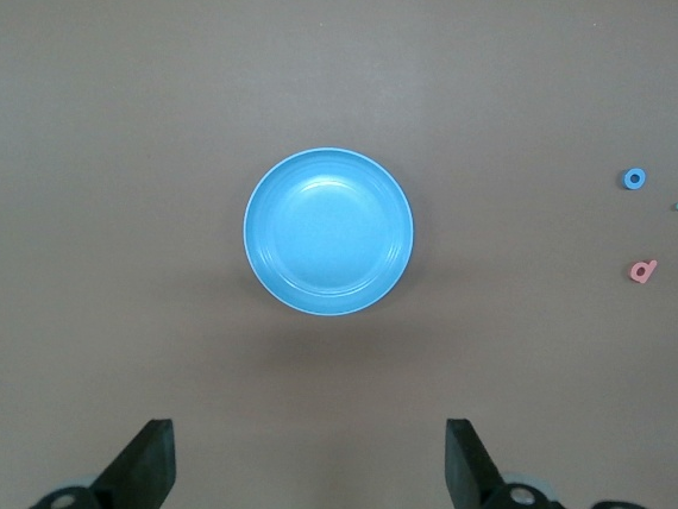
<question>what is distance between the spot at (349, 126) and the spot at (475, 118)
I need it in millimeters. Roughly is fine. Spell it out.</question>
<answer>one hundred forty-eight millimetres</answer>
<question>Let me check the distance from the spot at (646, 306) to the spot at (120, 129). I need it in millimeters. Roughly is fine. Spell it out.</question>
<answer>six hundred eighty millimetres</answer>
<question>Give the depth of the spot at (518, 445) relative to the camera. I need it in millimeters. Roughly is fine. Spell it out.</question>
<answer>six hundred ten millimetres</answer>
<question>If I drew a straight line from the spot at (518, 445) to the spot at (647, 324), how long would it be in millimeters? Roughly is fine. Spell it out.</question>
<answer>two hundred twenty-nine millimetres</answer>
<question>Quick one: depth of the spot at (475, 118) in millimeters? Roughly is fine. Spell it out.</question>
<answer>five hundred thirty-seven millimetres</answer>
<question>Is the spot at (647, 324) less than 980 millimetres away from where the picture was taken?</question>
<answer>yes</answer>
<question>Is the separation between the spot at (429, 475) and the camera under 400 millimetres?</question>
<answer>no</answer>
